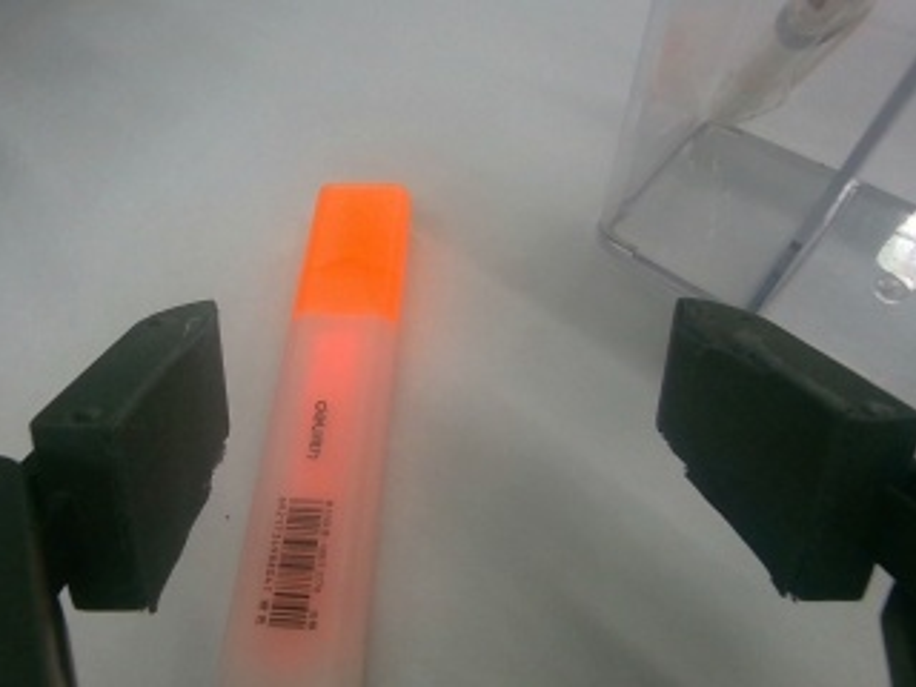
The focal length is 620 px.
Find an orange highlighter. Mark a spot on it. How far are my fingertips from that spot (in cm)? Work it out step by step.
Where the fingertips would meet: pixel (449, 379), depth ≈ 11.2 cm
Orange highlighter: pixel (333, 445), depth ≈ 12.3 cm
Ahead = object depth − fingertip depth = 12.3 − 11.2 = 1.1 cm
Right of the fingertips ≈ -2.2 cm
Down from the fingertips ≈ 1.4 cm
Straight-line distance = √(ahead² + right² + down²) = √(1.1² + (-2.2)² + 1.4²) = 2.8 cm
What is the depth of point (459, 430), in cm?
13.8
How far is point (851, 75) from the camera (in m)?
0.180
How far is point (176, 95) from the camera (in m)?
0.207
